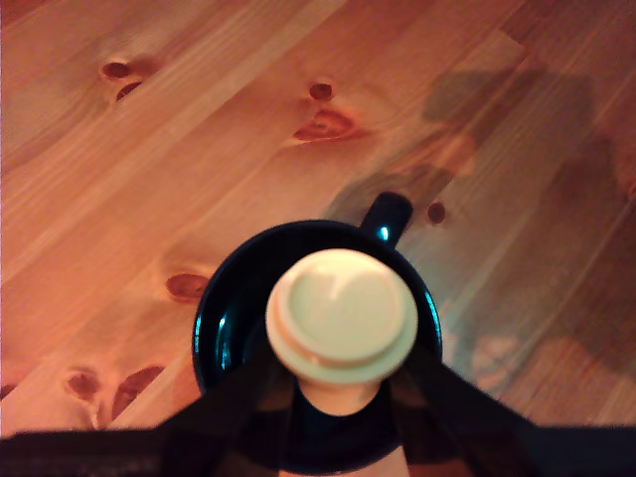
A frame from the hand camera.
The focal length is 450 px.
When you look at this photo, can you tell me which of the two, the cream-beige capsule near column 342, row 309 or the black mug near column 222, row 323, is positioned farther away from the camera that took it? The black mug, it's more distant.
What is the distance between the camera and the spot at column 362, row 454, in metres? 0.14 metres.
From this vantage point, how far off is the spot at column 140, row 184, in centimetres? It's roughly 26 centimetres from the lens.
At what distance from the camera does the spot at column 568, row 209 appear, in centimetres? 28 centimetres from the camera.
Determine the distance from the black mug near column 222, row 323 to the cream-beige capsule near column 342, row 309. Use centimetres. It's about 7 centimetres.
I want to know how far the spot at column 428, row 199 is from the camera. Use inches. That's 11 inches.
